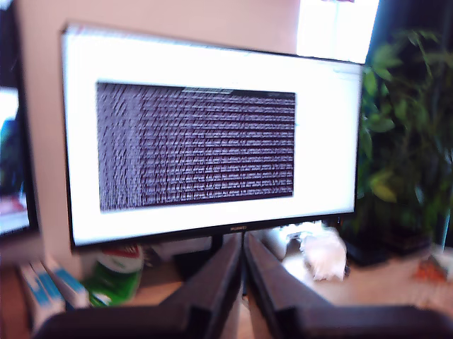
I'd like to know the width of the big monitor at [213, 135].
Just about 32 cm.
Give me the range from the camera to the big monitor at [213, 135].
That's 54 cm.
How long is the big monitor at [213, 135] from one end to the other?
Approximately 54 cm.
